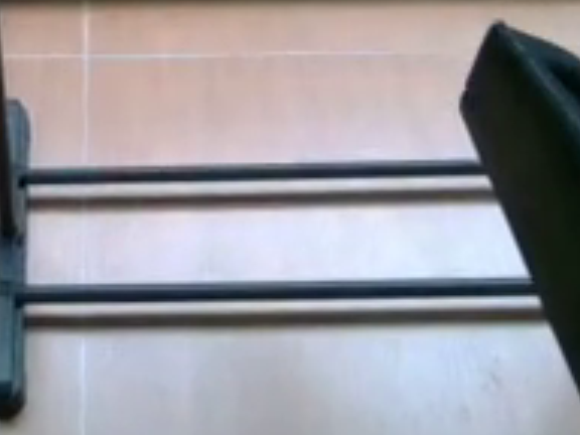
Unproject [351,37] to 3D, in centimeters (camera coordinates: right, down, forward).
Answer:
(7.7, -24.1, 135.9)

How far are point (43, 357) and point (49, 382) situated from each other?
30mm

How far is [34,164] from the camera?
109.3 cm

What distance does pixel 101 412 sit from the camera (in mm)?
867

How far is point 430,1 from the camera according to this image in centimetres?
143.1

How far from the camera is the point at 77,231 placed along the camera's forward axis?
1.025 metres

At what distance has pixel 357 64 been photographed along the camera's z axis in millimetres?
1334

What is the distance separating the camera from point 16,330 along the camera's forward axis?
900mm

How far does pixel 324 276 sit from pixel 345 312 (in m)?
0.048

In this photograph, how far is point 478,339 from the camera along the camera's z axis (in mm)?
1008

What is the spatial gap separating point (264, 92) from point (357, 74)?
13.2 centimetres

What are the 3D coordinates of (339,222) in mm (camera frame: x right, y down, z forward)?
(46, 3, 1100)

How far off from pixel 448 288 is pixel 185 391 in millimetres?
278

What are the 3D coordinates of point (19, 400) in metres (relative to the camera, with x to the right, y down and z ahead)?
(-0.233, 0.160, 0.849)

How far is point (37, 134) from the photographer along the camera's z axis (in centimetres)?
113.8

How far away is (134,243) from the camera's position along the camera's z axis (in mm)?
1026
